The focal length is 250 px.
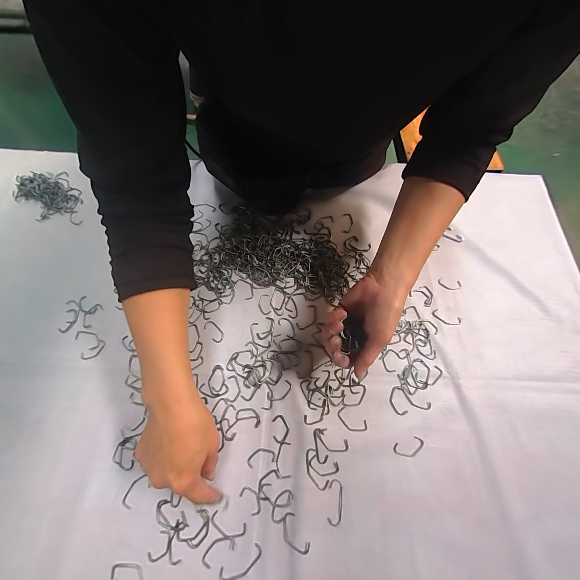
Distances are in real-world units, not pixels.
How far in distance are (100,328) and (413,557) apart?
482 mm

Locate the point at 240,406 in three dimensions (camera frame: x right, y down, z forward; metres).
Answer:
(-0.065, 0.154, 0.332)

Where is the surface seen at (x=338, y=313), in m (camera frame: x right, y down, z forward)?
(0.056, 0.027, 0.294)

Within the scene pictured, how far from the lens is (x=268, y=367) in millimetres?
349

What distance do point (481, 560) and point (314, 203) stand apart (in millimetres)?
505

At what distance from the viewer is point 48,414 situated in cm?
32.5

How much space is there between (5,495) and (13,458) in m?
0.037

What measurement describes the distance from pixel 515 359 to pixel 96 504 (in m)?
0.566

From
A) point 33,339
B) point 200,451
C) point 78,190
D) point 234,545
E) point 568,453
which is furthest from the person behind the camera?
point 78,190

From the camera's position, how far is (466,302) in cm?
38.9

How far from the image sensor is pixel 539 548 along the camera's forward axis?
27.8 cm

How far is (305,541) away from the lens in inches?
10.94

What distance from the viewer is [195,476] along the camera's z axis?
0.243 metres

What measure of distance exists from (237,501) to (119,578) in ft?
0.449

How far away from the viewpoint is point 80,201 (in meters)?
0.447

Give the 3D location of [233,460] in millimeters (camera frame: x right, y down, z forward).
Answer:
(-70, 209, 309)

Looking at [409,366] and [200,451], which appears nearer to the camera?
[200,451]

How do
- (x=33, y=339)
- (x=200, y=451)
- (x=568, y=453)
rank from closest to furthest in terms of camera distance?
1. (x=200, y=451)
2. (x=568, y=453)
3. (x=33, y=339)

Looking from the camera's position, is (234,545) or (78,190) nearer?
(234,545)

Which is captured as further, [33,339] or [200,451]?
[33,339]

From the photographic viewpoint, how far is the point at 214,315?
0.377 meters

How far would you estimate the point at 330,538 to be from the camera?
28.2cm

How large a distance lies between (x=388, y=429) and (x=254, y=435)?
6.72 inches
